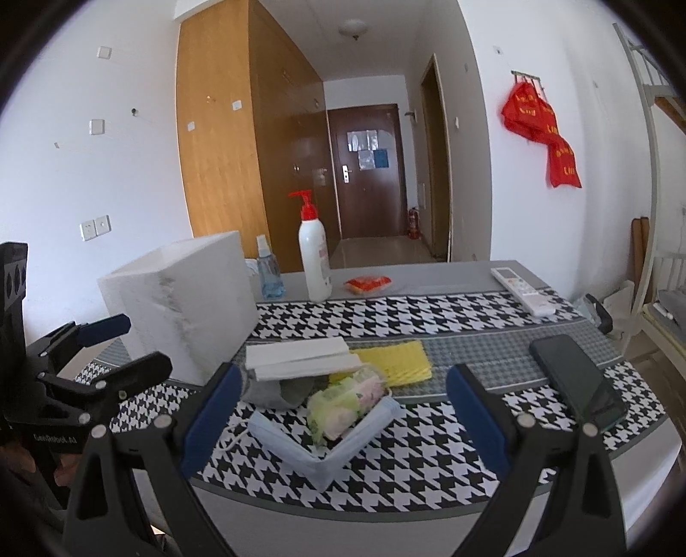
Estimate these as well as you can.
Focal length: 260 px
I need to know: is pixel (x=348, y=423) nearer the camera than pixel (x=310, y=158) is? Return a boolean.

True

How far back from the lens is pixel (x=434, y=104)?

200.1 centimeters

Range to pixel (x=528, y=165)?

97.9 centimeters

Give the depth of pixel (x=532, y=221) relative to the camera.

109.6 centimeters

